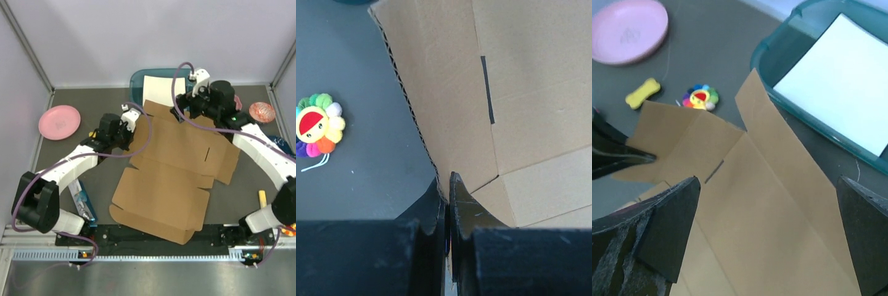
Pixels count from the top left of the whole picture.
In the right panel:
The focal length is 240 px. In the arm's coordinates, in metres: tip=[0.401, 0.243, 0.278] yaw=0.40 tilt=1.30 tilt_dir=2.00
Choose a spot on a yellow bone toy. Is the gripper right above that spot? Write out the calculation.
Yellow bone toy: pixel (643, 92)
Spot straight below the gripper: (782, 228)
Error right in the picture: about -0.279 m
Error up in the picture: about 0.260 m
Picture right, in the arm's axes = (cos(yaw), sin(yaw)) = (cos(0.40), sin(0.40)) = (0.921, 0.389)
Picture up, in the arm's axes = (-sin(yaw), cos(yaw)) = (-0.389, 0.921)
Move = error right * picture right + error up * picture up = -0.279 * (0.921, 0.389) + 0.260 * (-0.389, 0.921) = (-0.358, 0.131) m
New position = tip + move = (0.401, 0.243) + (-0.358, 0.131) = (0.043, 0.374) m
Length of the move = sqrt((-0.358)^2 + 0.131^2) = 0.381 m
Lined up (within 0.02 m)? 0.381 >= 0.02, so no
